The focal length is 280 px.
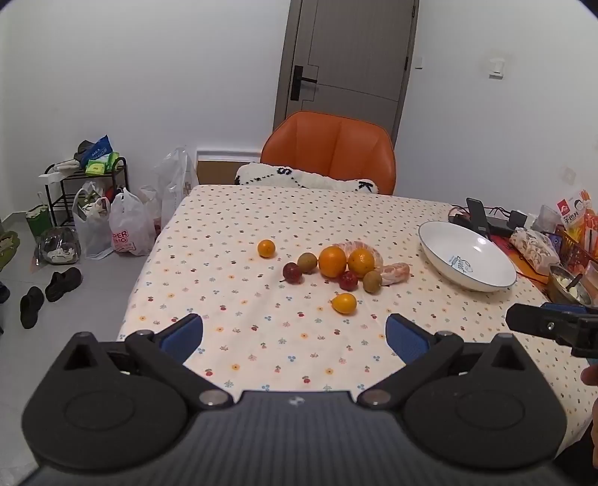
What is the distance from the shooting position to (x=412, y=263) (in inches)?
17.39

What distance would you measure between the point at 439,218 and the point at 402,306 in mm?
398

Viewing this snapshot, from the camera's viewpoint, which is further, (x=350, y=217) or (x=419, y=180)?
(x=419, y=180)

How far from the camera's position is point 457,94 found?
117.6 cm

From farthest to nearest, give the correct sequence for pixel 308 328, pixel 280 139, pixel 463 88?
pixel 463 88, pixel 280 139, pixel 308 328

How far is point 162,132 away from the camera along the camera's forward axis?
5.151ft

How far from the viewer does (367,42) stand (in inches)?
56.63

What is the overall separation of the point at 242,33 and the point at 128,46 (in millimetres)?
757

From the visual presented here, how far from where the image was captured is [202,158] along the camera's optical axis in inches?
66.41

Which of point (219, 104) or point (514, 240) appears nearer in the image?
point (514, 240)

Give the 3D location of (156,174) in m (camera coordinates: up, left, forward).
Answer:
(0.455, 0.847, 1.488)

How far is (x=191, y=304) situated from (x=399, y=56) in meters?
2.06

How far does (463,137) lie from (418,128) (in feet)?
1.46

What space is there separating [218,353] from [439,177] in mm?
1577

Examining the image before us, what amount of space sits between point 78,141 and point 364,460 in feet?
7.38

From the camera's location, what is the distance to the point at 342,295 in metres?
0.32

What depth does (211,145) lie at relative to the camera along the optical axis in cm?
170.0

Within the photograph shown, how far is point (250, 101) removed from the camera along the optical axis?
5.207 ft

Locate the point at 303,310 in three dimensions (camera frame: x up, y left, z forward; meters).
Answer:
(-0.071, -0.008, 0.321)

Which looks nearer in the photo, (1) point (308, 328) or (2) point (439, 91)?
(1) point (308, 328)

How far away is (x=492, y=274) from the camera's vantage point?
16.73 inches

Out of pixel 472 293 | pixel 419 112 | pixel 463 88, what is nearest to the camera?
pixel 472 293

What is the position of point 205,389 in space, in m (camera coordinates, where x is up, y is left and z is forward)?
(-0.036, 0.023, 0.063)
